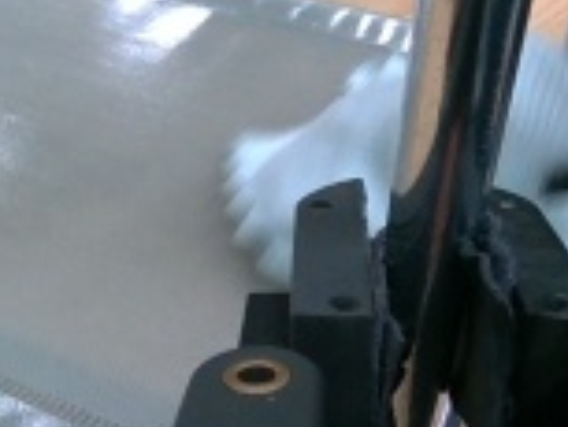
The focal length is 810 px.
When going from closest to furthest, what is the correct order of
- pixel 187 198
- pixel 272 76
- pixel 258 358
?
1. pixel 258 358
2. pixel 187 198
3. pixel 272 76

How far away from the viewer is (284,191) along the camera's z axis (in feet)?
0.73

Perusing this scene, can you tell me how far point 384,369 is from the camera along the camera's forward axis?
3.40 inches

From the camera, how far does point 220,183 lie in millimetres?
261

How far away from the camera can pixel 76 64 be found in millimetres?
319

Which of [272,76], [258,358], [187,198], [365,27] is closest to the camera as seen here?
[258,358]

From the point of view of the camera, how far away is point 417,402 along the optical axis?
0.318 feet

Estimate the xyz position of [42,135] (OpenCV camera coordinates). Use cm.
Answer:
(-8.1, -2.6, 27.7)

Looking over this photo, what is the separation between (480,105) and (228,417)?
1.58 inches

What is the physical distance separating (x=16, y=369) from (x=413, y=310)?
0.430 feet

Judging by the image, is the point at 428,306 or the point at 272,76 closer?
the point at 428,306

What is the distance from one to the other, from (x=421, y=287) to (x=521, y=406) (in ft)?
0.06

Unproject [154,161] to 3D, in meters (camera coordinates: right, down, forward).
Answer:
(-0.042, -0.017, 0.269)

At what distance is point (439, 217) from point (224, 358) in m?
0.03

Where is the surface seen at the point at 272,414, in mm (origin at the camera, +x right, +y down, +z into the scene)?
(-1, 17, 68)

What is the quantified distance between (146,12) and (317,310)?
309 millimetres

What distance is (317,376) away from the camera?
73 mm

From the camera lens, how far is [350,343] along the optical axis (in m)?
0.08

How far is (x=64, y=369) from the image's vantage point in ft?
0.64

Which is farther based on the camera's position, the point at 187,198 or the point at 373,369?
the point at 187,198

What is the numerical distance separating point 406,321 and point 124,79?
0.789 feet

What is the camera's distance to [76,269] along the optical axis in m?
0.23

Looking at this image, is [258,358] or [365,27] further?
[365,27]
